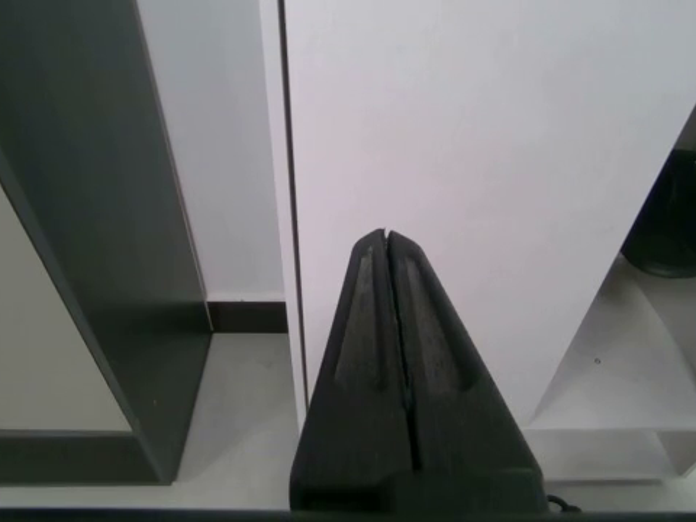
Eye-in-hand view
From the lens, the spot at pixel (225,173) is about 27.1 inches away.
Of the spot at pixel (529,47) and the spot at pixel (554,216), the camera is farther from the spot at pixel (554,216).
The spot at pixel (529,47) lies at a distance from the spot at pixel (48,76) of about 14.6 inches.
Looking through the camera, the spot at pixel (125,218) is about 20.9 inches away.
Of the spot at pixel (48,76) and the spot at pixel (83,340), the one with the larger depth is the spot at pixel (83,340).
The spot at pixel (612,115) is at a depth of 12.6 inches.
